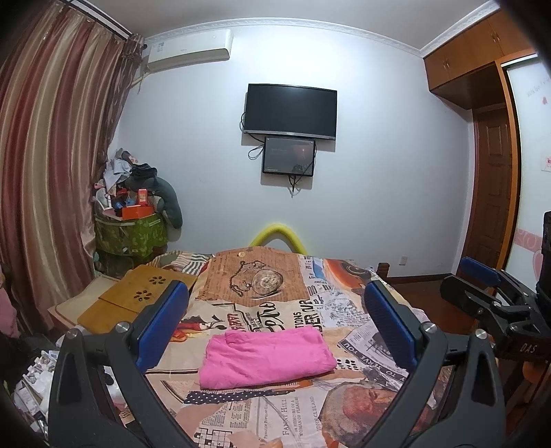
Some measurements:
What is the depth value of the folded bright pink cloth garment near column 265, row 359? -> 35.4 cm
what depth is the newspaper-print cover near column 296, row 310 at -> 60.4 cm
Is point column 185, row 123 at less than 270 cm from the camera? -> Yes
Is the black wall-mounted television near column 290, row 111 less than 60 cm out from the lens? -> No
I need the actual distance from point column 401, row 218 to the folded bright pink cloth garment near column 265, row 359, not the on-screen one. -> 181.6 cm
